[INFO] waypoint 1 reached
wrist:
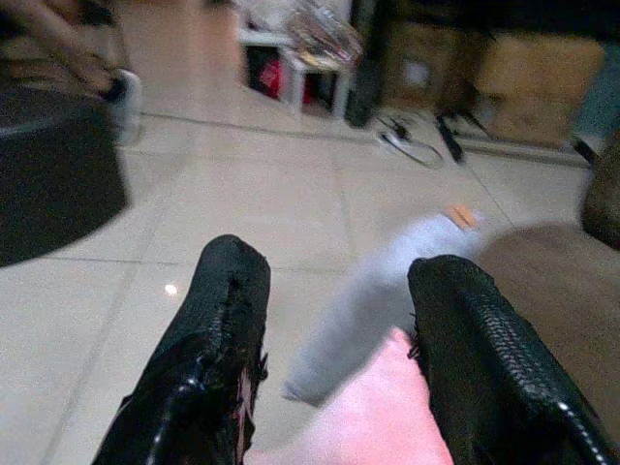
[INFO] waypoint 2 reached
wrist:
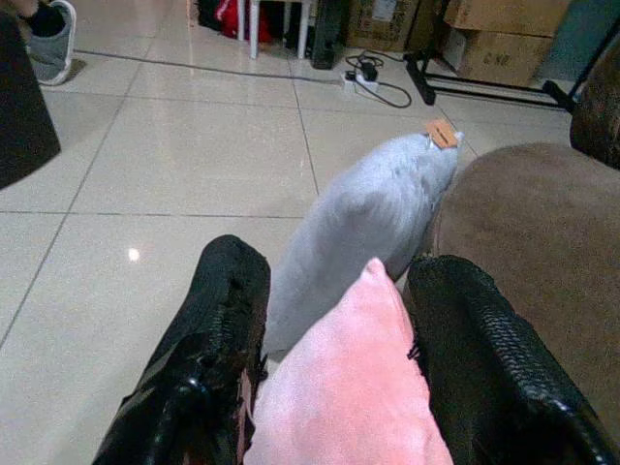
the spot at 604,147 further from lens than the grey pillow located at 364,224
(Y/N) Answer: Y
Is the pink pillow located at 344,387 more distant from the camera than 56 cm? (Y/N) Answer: N
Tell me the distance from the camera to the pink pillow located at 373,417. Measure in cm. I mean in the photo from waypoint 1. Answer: 42.5
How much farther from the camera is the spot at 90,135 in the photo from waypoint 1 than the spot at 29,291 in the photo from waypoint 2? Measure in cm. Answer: 24.2
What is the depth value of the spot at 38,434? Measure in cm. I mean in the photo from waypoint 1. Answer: 69.4
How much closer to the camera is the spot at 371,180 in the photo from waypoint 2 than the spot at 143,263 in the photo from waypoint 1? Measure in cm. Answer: 59.0
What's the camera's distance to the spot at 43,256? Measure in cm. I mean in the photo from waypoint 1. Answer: 101.3
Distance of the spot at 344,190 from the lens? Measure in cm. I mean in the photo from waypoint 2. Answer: 44.7
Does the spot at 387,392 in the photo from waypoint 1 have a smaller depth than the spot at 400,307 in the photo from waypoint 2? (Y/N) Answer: N
